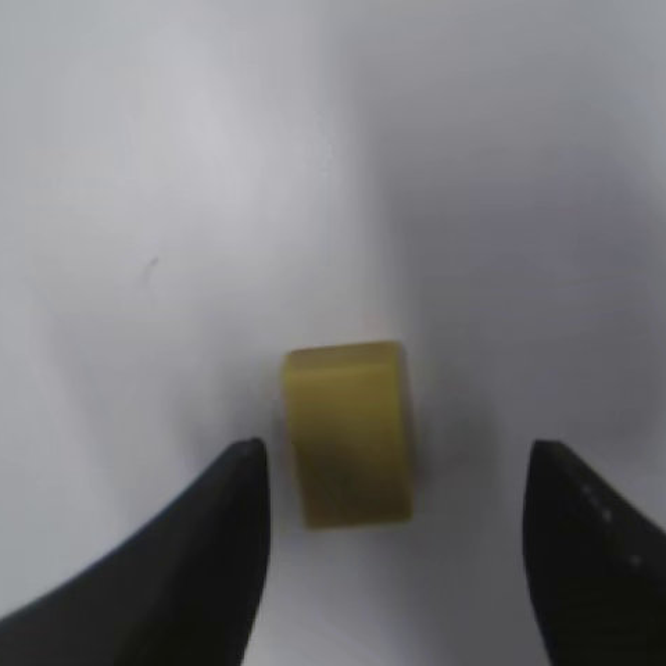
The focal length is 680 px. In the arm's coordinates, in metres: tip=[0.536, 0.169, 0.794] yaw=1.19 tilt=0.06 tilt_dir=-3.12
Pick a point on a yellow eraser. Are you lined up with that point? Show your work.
Yellow eraser: pixel (344, 391)
Where the gripper would land: (394, 462)
Gap right in the picture ≈ -0.010 m
Gap up in the picture ≈ 0.013 m
Picture right, in the arm's axes = (cos(yaw), sin(yaw)) = (cos(1.19), sin(1.19)) = (0.372, 0.928)
Picture up, in the arm's axes = (-sin(yaw), cos(yaw)) = (-0.928, 0.372)
Move = gap right × picture right + gap up × picture up = -0.010 × (0.372, 0.928) + 0.013 × (-0.928, 0.372) = (-0.016, -0.004) m
Target = tip + move = (0.536, 0.169) + (-0.016, -0.004) = (0.520, 0.165) m
Length of the move = √((-0.016)² + (-0.004)²) = 0.016 m
Lined up (within 0.02 m)? 0.016 < 0.02, so yes
